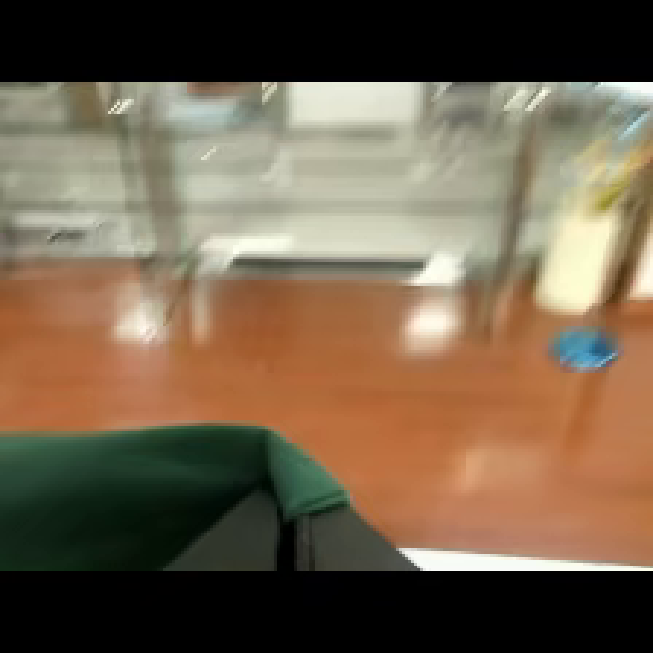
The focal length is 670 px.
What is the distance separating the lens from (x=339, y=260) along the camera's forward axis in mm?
1489

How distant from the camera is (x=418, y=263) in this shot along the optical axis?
147.3cm

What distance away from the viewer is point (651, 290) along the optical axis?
131.5 centimetres

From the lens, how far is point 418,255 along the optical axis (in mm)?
1462

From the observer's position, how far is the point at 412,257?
1467mm

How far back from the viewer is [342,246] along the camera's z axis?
1472 mm

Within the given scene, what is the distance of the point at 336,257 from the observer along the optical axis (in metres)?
1.489
